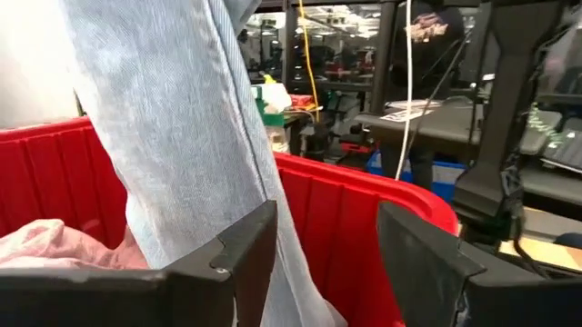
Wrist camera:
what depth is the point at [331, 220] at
11.8 inches

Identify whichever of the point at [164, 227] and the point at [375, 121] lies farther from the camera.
The point at [375, 121]

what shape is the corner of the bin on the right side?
it's rounded.

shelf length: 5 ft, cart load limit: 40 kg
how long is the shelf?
5 ft

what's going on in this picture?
a gripper is close to a piece of light blue denim hanging over a red bin with pink fabric in it, with a cluttered workspace behind.

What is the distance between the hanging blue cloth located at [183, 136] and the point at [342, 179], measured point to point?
7.2 inches

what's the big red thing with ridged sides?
it's a plastic bin or tub.

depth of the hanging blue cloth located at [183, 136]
5.5 inches

